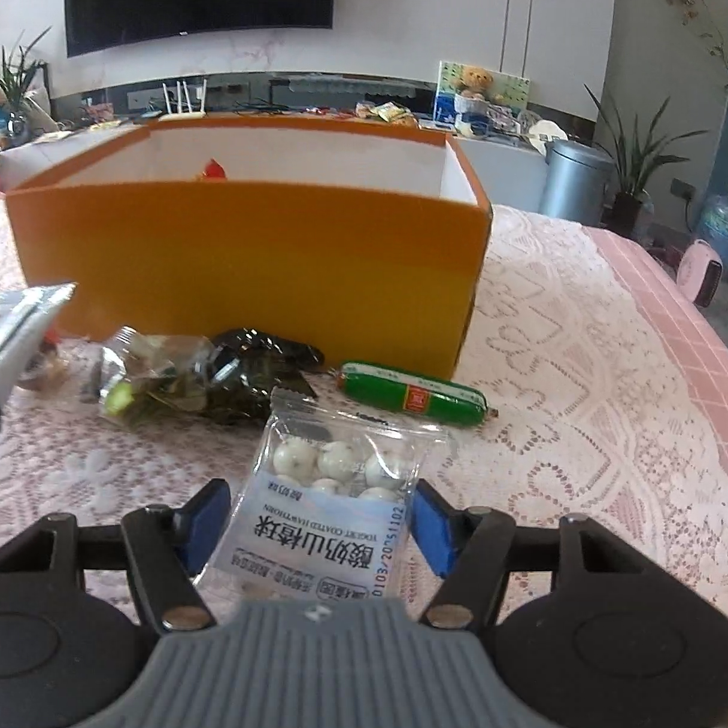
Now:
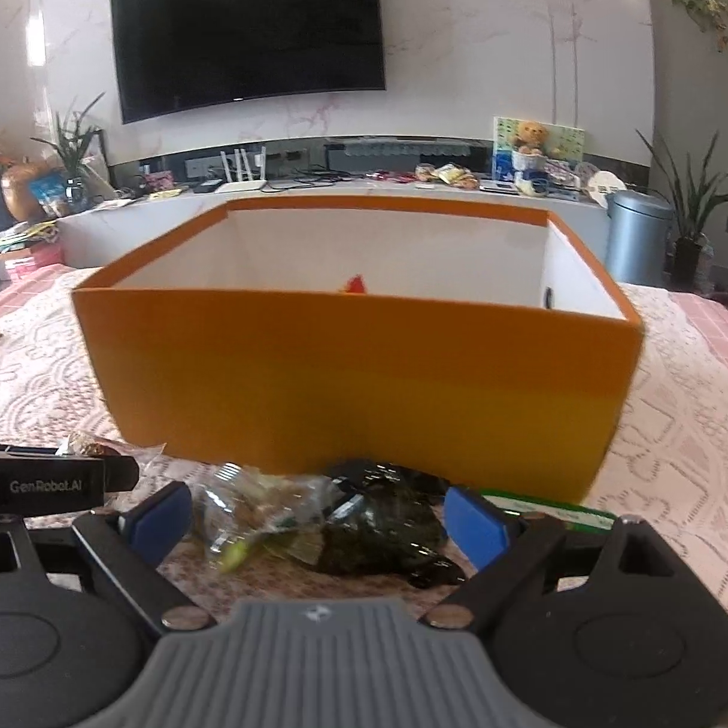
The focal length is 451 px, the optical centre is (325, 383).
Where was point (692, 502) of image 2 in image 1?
[571, 398]
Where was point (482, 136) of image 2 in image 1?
[428, 79]
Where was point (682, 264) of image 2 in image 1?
[621, 217]
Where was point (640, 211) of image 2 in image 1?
[579, 160]
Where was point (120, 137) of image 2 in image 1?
[64, 71]
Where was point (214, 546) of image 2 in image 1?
[103, 391]
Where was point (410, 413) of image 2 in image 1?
[281, 285]
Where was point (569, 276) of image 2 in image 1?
[454, 186]
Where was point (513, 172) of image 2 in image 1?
[454, 114]
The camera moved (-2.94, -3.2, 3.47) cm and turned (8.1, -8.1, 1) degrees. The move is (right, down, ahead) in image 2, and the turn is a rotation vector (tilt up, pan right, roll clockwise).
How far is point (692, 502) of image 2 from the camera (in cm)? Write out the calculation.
Same point in image 1: (571, 398)
Lens distortion: too large to triangulate
Estimated depth ≈ 20.4 cm
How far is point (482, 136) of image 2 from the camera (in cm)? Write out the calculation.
Same point in image 1: (428, 79)
Lens distortion: too large to triangulate
Estimated depth ≈ 152.2 cm
